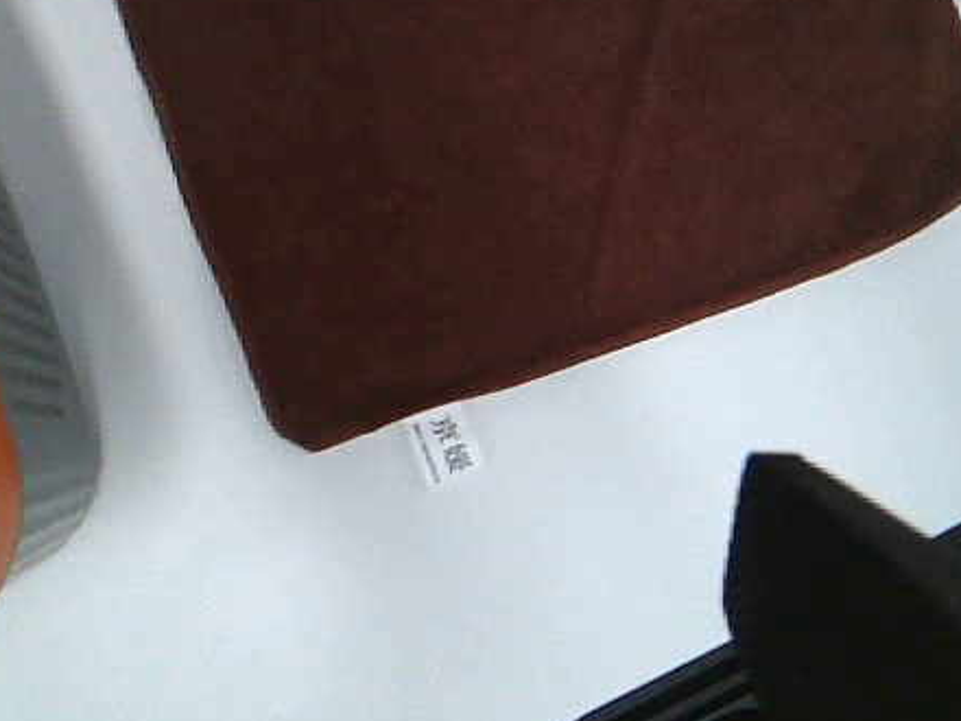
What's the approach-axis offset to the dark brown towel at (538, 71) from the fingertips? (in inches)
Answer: 14.2 in
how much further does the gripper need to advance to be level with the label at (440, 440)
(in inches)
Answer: 11.1 in
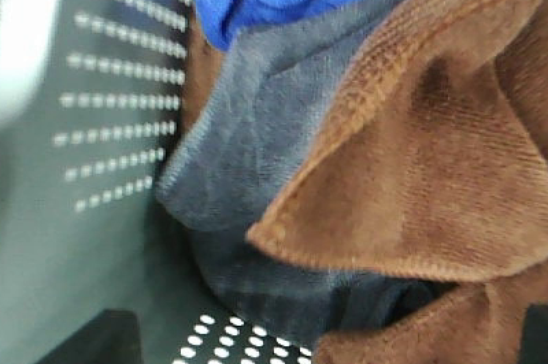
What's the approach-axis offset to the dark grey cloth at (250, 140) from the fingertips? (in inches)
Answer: 4.0 in
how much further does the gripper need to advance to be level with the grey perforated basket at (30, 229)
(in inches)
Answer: 1.9 in
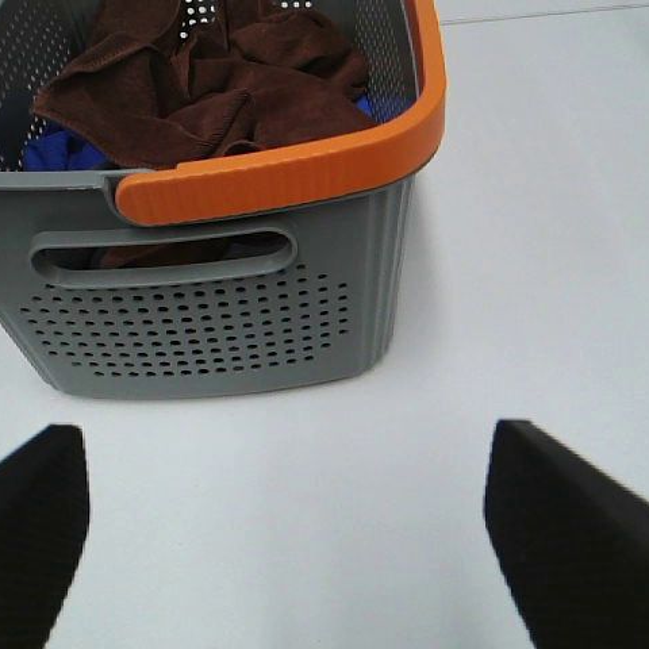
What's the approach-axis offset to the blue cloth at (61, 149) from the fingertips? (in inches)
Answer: 14.4 in
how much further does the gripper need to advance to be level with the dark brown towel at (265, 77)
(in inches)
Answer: 15.8 in
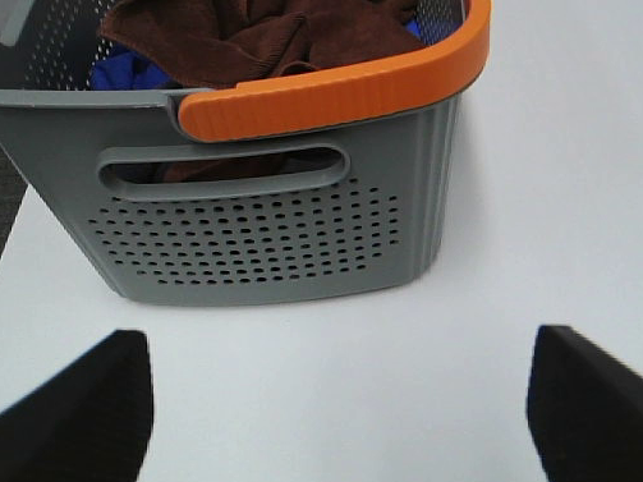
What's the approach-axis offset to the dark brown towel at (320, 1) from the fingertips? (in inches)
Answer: 15.8 in
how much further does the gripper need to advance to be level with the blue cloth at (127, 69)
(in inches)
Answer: 14.4 in
